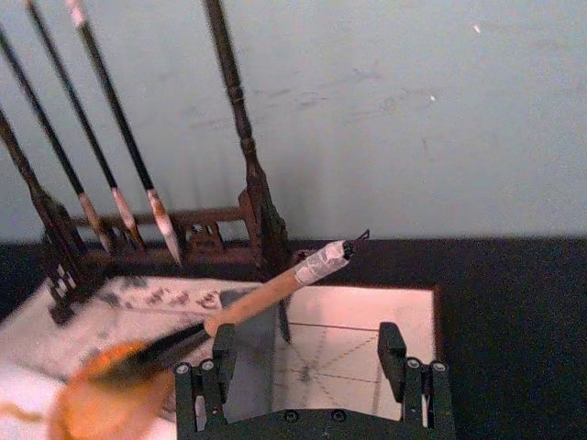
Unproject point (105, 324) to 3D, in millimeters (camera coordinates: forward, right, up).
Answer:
(389, -202, -114)

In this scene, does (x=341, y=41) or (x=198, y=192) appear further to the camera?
(x=198, y=192)

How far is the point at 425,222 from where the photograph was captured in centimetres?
40.6

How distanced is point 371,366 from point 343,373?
0.86 inches

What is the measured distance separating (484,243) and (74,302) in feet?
1.525

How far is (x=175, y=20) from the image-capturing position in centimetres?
37.1

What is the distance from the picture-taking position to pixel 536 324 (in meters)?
0.284

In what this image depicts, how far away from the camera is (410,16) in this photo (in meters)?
0.309

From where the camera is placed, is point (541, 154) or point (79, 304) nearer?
point (541, 154)

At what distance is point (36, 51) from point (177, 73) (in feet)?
0.642

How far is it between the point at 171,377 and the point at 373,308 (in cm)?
18.4

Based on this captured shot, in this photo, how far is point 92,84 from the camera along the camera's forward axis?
1.450 feet

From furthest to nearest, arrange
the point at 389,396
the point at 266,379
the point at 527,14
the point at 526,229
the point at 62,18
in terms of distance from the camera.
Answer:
the point at 62,18, the point at 526,229, the point at 527,14, the point at 389,396, the point at 266,379

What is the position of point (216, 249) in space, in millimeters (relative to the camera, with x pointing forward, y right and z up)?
(355, -73, -29)

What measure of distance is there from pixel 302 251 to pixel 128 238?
0.635ft

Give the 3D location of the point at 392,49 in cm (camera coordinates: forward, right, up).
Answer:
(32.7, 9.2, 15.5)

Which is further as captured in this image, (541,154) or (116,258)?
(116,258)

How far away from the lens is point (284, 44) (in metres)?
0.352

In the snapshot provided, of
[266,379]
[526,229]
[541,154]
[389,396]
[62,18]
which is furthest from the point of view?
[62,18]

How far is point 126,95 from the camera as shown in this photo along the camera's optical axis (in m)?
0.435

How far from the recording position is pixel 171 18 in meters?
0.371

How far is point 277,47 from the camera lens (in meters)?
0.355

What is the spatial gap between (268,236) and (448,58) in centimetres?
22.5
